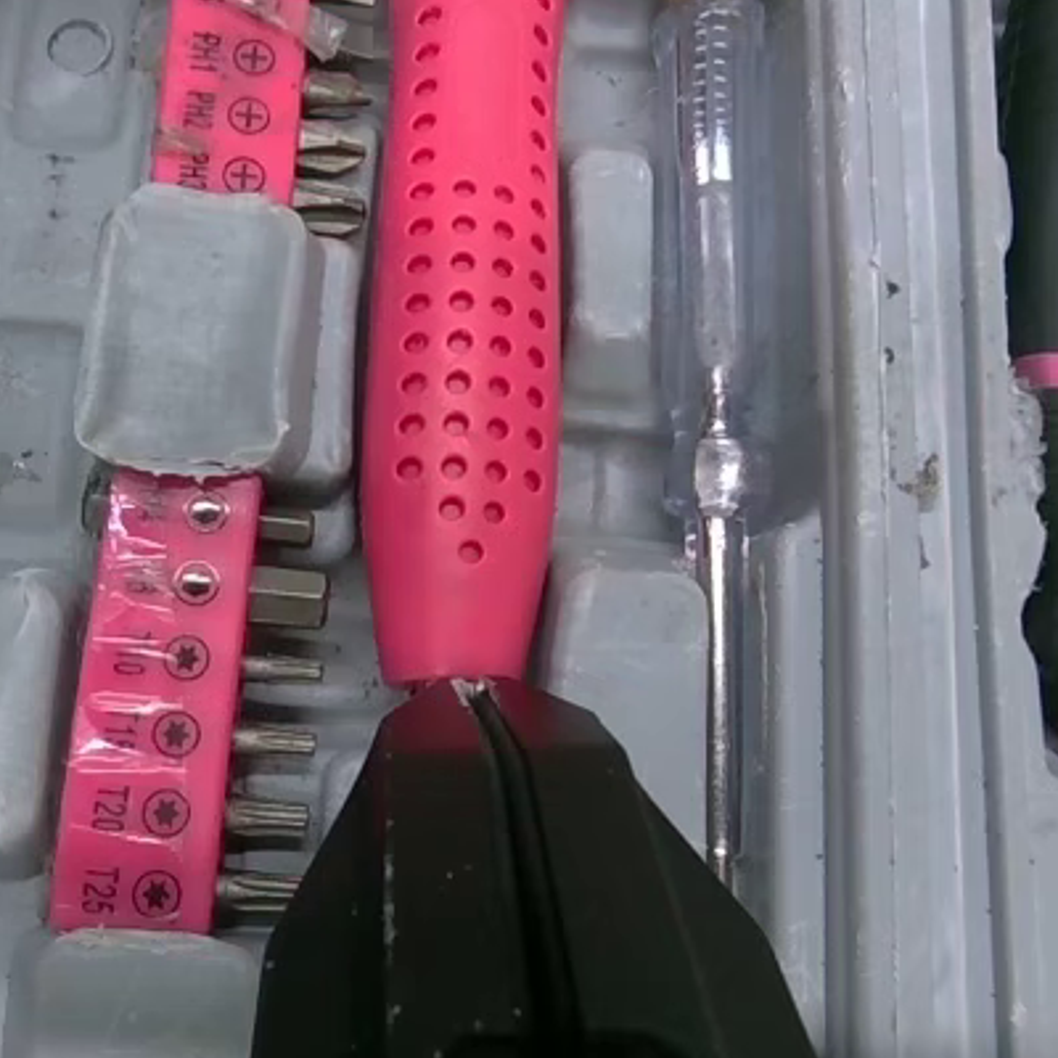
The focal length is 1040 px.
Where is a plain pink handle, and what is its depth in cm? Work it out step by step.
Location: (461, 416)
Endpoints: (374, 331), (557, 338)
Size in pixels = √((557 − 374)² + (338 − 331)²) = 183 px
Actual size ≈ 1.9 cm
Distance = focal length × actual size ÷ size in pixels = 1040 × 1.9 ÷ 183 = 10.8 cm
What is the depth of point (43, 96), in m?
0.12
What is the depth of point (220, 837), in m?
0.10
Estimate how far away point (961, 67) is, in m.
0.11
